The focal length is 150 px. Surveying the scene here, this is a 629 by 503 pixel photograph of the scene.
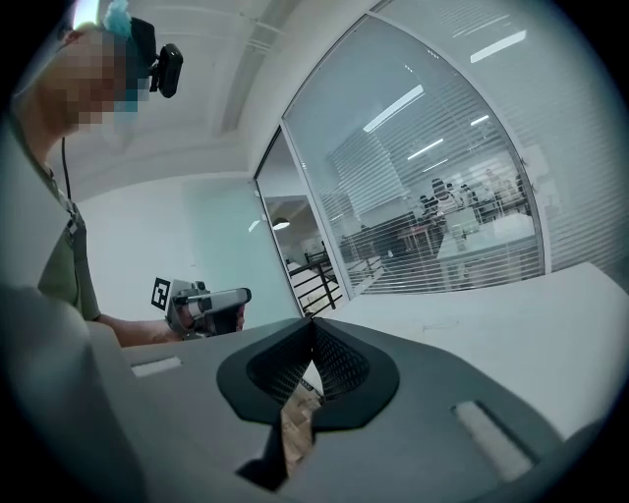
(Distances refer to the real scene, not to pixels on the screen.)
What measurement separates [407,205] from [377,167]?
244mm

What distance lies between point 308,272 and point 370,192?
6.309ft

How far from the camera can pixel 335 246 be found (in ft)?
3.410

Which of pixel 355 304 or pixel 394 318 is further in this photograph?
pixel 355 304

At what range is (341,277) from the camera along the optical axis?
1.031 m

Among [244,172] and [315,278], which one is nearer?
[244,172]

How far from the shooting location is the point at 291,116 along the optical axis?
3.232ft

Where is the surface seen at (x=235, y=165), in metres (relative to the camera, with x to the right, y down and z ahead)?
(-1.075, -1.101, 1.698)

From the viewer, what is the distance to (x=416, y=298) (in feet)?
2.029

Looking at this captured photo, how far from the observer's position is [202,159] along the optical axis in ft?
4.808

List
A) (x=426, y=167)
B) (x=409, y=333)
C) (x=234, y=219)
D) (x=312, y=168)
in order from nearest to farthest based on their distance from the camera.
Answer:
(x=409, y=333), (x=426, y=167), (x=312, y=168), (x=234, y=219)

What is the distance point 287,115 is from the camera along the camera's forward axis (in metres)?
1.014

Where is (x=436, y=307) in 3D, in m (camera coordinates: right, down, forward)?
(0.491, 0.241, 0.481)

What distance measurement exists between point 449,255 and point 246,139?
2.431 meters

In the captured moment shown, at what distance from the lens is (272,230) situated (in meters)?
1.835

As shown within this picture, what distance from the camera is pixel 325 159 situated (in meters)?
0.883

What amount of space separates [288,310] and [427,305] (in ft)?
5.070

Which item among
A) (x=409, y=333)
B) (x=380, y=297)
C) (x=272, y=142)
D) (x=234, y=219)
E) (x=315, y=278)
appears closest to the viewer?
(x=409, y=333)

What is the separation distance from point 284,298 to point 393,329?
4.784 feet

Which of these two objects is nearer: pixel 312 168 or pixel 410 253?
pixel 410 253

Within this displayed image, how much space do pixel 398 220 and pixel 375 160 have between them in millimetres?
325

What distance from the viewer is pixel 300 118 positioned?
0.923 meters

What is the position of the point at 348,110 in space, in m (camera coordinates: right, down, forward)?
(0.183, -0.773, 0.649)
